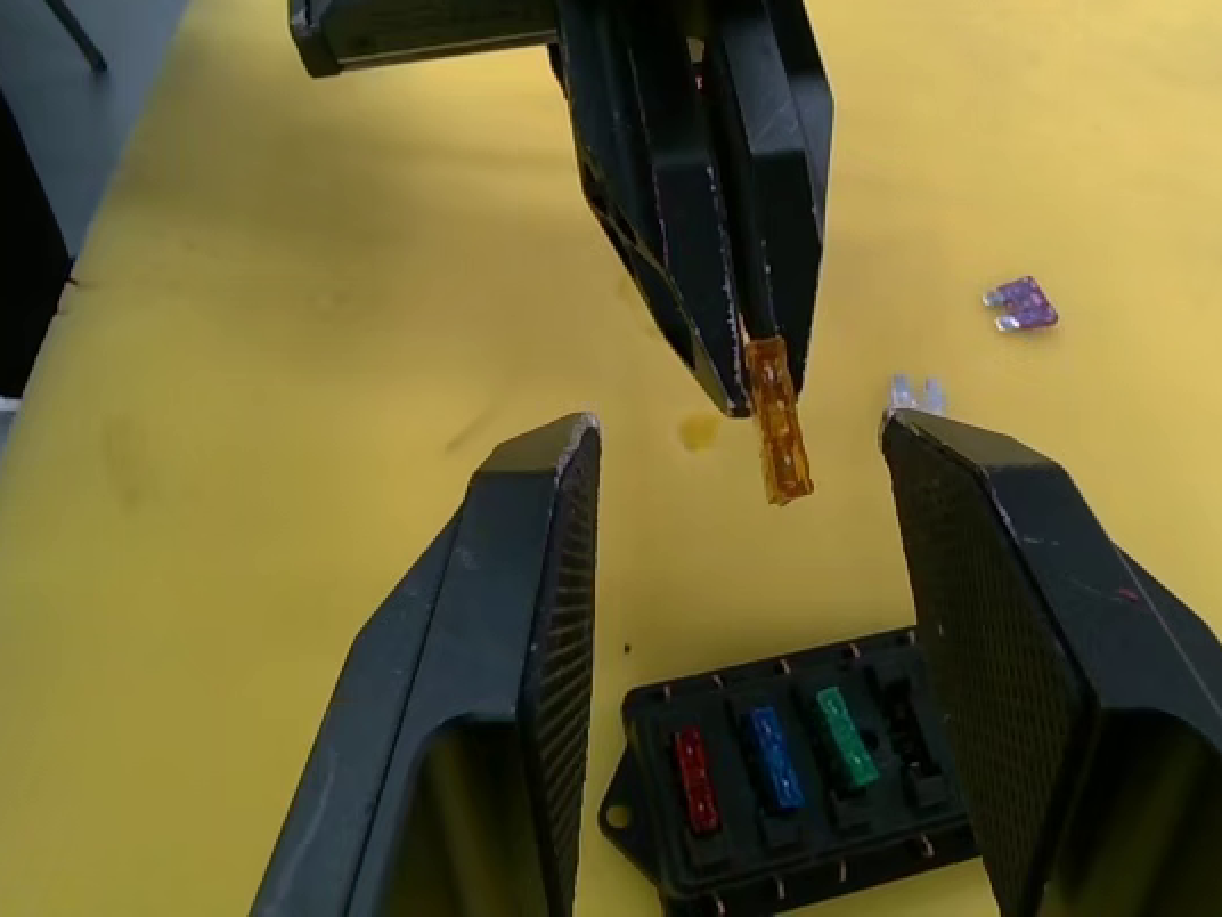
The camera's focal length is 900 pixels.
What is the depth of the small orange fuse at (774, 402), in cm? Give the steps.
True span ≈ 2.0 cm
Opposite edges: (764, 338), (791, 498)
Span in pixels = √((791 − 764)² + (498 − 338)²) = 162 px
Distance = focal length × true span ÷ span in pixels = 900 × 2.0 ÷ 162 = 11.1 cm
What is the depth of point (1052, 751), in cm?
6.4
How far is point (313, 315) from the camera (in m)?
0.26
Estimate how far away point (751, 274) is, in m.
0.11
